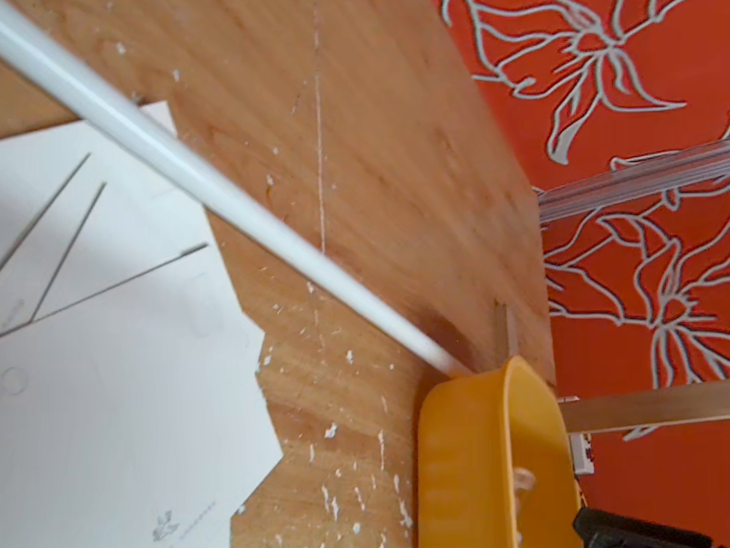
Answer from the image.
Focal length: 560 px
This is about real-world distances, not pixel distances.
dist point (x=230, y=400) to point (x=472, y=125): 0.491 m.
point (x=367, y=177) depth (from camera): 0.381 m.
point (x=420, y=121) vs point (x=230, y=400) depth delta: 0.267 m.
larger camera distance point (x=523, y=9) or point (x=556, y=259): Point (x=556, y=259).
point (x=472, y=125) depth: 0.637 m.
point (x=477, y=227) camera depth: 0.571 m.
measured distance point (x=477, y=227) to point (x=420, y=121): 0.130 m.
